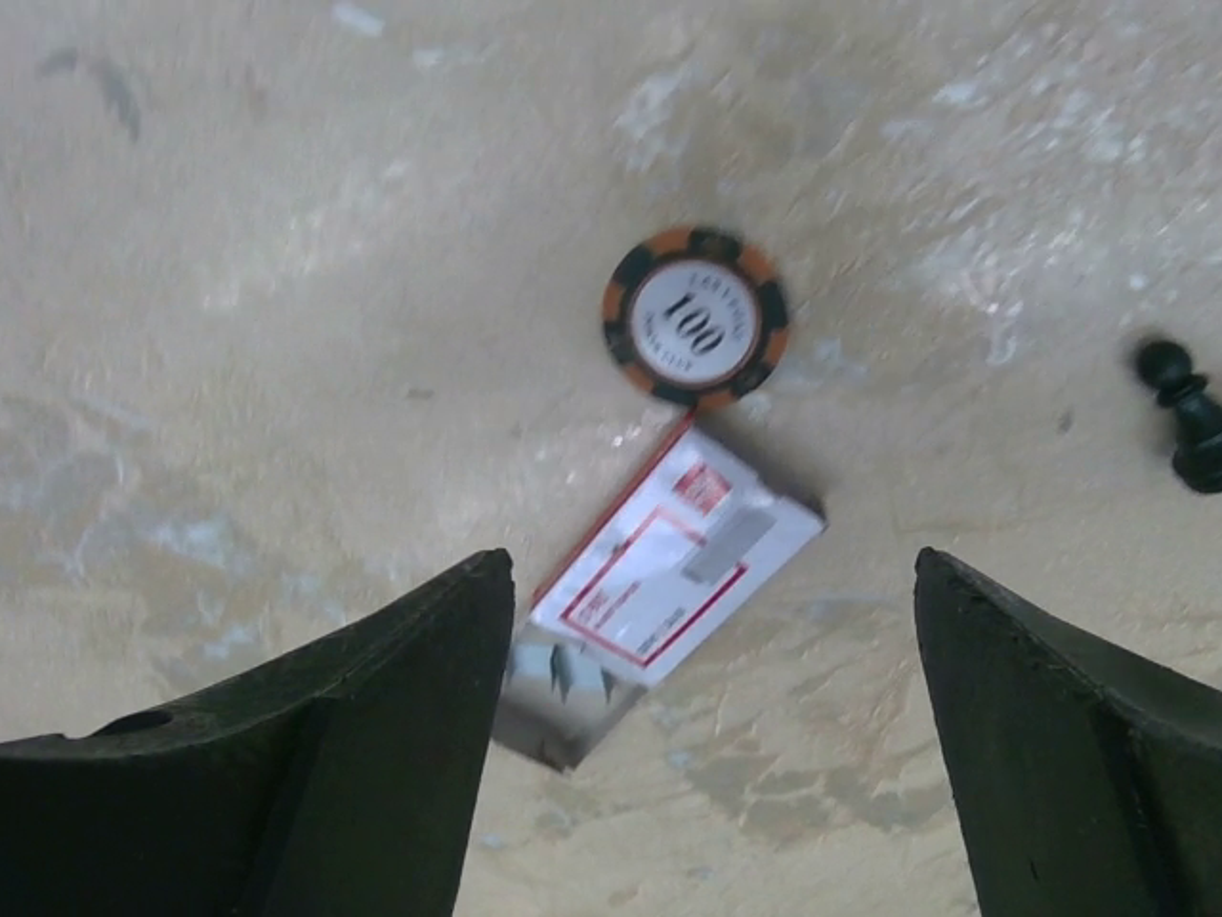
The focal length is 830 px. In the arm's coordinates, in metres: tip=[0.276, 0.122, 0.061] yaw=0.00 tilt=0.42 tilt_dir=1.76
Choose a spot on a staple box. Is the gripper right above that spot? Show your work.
Staple box: at (676, 545)
Going straight down, the gripper lands at: (725, 510)
Offset right in the image: about -0.012 m
Offset up in the image: about -0.010 m
Image right, in the arm's axes = (cos(yaw), sin(yaw)) = (cos(0.00), sin(0.00)) = (1.000, 0.000)
Image up, in the arm's axes = (-sin(yaw), cos(yaw)) = (0.000, 1.000)
Move = offset right * image right + offset up * image up = -0.012 * (1.000, 0.000) + (-0.010) * (0.000, 1.000) = (-0.012, -0.010) m
Target = tip + move = (0.276, 0.122) + (-0.012, -0.010) = (0.264, 0.112) m
Distance to move = sqrt((-0.012)^2 + (-0.010)^2) = 0.016 m
Lined up (within 0.02 m)? 0.016 < 0.02, so yes
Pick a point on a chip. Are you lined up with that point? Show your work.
Chip: at (695, 319)
Going straight down, the gripper lands at: (725, 510)
Offset right in the image: about -0.007 m
Offset up in the image: about 0.043 m
Image right, in the arm's axes = (cos(yaw), sin(yaw)) = (cos(0.00), sin(0.00)) = (1.000, 0.000)
Image up, in the arm's axes = (-sin(yaw), cos(yaw)) = (0.000, 1.000)
Move = offset right * image right + offset up * image up = -0.007 * (1.000, 0.000) + 0.043 * (0.000, 1.000) = (-0.007, 0.043) m
Target = tip + move = (0.276, 0.122) + (-0.007, 0.043) = (0.269, 0.165) m
Distance to move = sqrt((-0.007)^2 + 0.043^2) = 0.044 m
Lined up (within 0.02 m)? 0.044 >= 0.02, so no
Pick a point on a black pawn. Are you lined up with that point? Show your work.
Black pawn: at (1201, 421)
Going straight down, the gripper lands at: (725, 510)
Offset right in the image: about 0.099 m
Offset up in the image: about 0.025 m
Image right, in the arm's axes = (cos(yaw), sin(yaw)) = (cos(0.00), sin(0.00)) = (1.000, 0.000)
Image up, in the arm's axes = (-sin(yaw), cos(yaw)) = (0.000, 1.000)
Move = offset right * image right + offset up * image up = 0.099 * (1.000, 0.000) + 0.025 * (0.000, 1.000) = (0.099, 0.025) m
Target = tip + move = (0.276, 0.122) + (0.099, 0.025) = (0.375, 0.147) m
Distance to move = sqrt(0.099^2 + 0.025^2) = 0.102 m
Lined up (within 0.02 m)? 0.102 >= 0.02, so no
